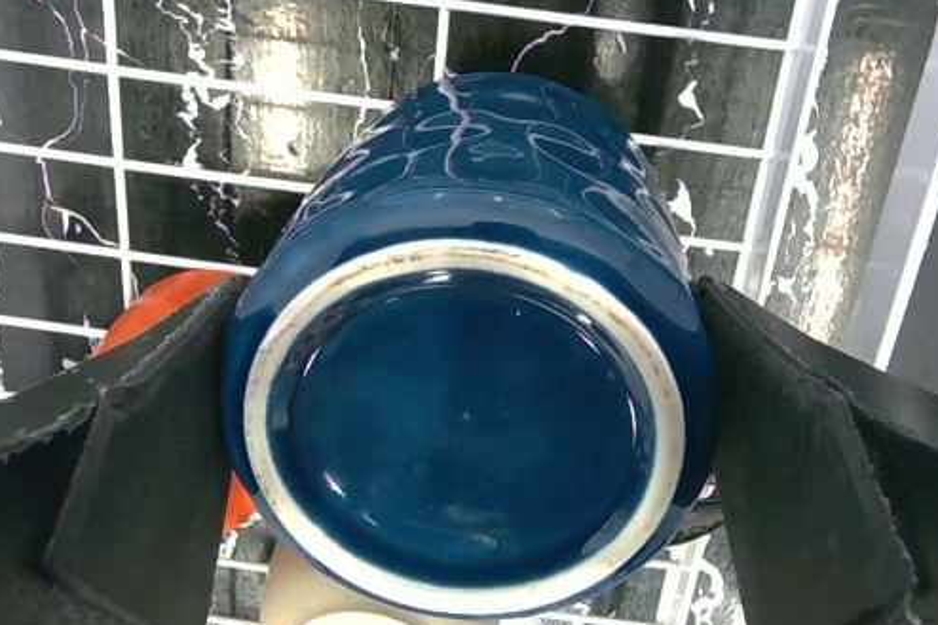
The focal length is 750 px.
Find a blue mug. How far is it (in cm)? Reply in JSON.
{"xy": [471, 365], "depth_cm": 11.4}
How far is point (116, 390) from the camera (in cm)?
8.9
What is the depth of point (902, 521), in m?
0.071
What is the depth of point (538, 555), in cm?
12.3
